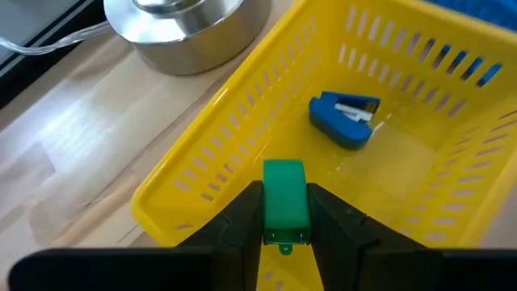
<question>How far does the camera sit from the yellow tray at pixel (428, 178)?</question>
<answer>14 cm</answer>
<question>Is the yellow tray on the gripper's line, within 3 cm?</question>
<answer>no</answer>
